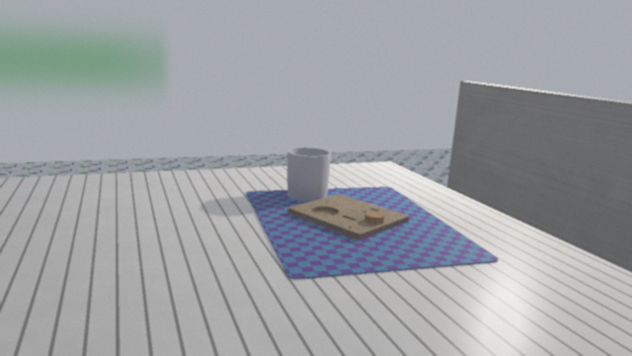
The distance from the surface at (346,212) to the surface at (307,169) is 12 centimeters.
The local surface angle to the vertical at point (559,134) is 0 deg.
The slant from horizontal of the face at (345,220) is 2 deg.
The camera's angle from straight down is 75 deg.
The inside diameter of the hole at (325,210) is 5 centimeters.
